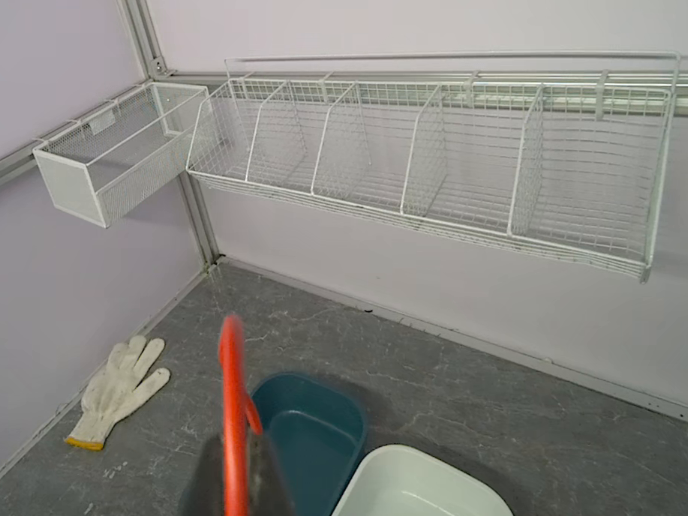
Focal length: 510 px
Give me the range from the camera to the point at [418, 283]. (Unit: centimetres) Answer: 87.4 centimetres
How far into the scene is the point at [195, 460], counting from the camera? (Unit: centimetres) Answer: 73.0 centimetres
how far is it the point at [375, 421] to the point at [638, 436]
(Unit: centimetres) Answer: 30.0 centimetres
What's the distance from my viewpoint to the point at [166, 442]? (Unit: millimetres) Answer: 754 millimetres
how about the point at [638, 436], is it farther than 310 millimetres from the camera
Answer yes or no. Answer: Yes
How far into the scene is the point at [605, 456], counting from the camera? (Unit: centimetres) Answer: 70.5 centimetres
